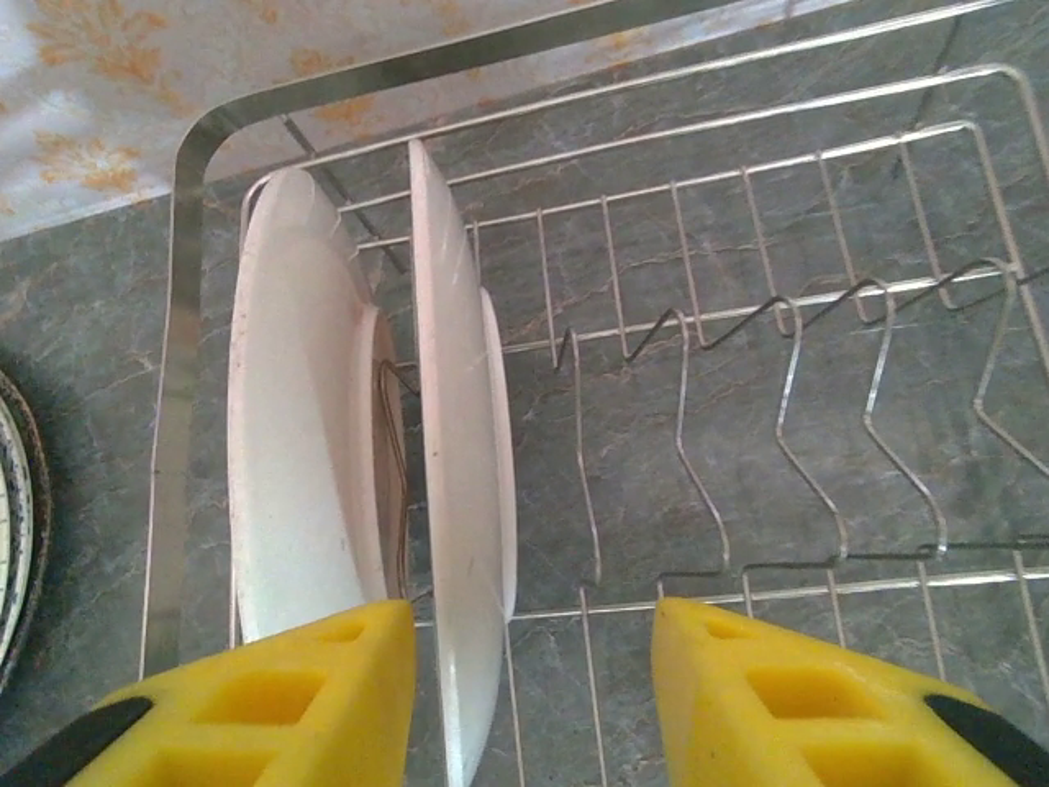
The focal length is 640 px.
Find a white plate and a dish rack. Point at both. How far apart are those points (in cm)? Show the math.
White plate: at (471, 507), depth: about 12.4 cm
Dish rack: at (762, 261), depth: about 28.4 cm
Difference across the image: about 13.9 cm
Depth difference = 28.4 - 12.4 = 16.0 cm
Straight-line distance = sqrt(difference across the image^2 + depth difference^2) = sqrt(13.9^2 + 16.0^2) = 21.2 cm
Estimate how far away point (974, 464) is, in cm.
24.8
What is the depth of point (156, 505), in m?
0.20
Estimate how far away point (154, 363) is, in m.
0.35
